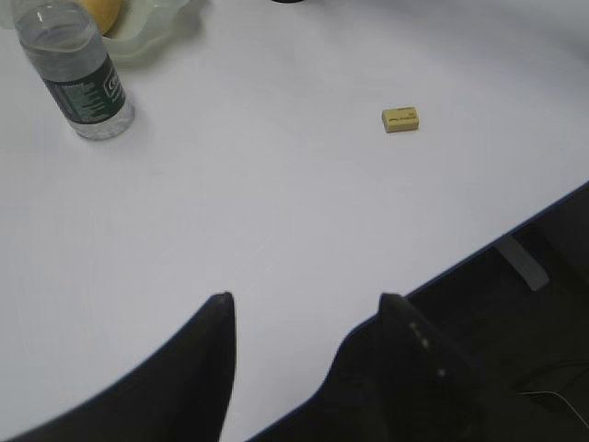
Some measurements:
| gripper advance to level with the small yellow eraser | 34.2 cm |
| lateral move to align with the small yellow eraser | 10.1 cm to the right |
